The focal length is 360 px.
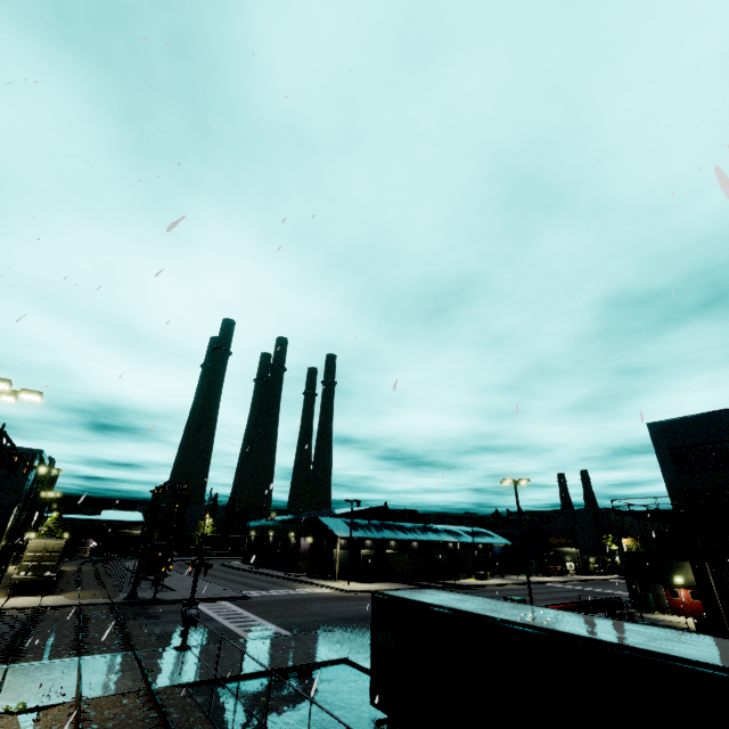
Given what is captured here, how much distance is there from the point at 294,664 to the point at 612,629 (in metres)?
14.2

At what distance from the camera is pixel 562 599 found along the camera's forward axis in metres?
41.2

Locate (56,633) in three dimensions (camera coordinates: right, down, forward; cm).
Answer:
(-1730, 1513, 2047)

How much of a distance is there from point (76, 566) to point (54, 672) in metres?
54.5

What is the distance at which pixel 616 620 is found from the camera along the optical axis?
335 inches

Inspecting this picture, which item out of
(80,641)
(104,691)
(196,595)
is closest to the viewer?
(104,691)

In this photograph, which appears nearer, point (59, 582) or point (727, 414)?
point (727, 414)

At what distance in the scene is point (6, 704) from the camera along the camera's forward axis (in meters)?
11.5

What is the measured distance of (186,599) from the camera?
102 feet

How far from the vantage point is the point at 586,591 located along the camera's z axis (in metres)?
49.7

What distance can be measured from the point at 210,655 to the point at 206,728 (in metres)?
7.32

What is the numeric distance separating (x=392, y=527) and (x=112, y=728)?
173 feet

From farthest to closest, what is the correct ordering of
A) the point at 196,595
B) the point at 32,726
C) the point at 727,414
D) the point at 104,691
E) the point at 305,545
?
the point at 305,545 > the point at 196,595 > the point at 727,414 > the point at 104,691 > the point at 32,726

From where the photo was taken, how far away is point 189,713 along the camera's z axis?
1141 centimetres

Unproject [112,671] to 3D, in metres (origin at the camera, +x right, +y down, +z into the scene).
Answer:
(-10.05, 12.22, 14.52)

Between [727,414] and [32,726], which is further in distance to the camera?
[727,414]

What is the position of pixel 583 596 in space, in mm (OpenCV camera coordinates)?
(26995, 28538, 44875)

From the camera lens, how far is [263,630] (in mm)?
22891

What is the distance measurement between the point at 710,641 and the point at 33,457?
73.2 meters

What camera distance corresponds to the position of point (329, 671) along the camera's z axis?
55.2ft

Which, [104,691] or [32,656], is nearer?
[104,691]

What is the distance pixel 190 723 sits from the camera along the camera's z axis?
10.7m

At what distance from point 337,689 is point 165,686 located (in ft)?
21.4
